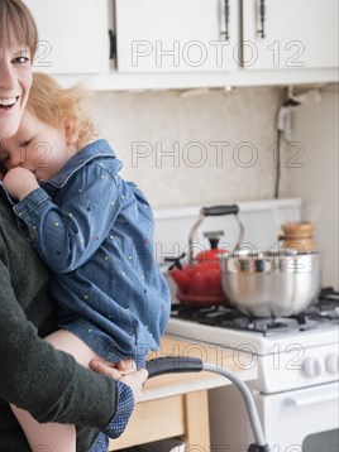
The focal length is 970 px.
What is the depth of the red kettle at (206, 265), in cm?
281.6
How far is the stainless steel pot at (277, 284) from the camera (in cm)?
257.8
